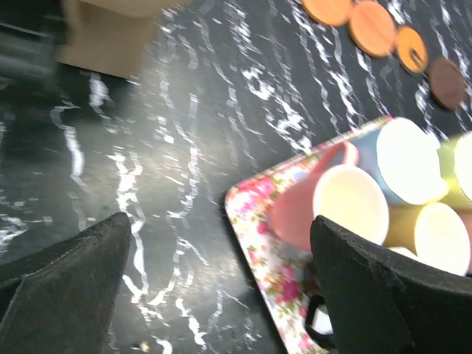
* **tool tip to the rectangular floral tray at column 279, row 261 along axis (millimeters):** 80
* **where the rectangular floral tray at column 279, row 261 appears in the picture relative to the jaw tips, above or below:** below
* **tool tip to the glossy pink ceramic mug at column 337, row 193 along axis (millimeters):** 103
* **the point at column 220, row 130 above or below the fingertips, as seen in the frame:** above
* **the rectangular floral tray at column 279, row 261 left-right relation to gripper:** right
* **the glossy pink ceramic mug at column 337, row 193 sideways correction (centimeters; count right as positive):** 11
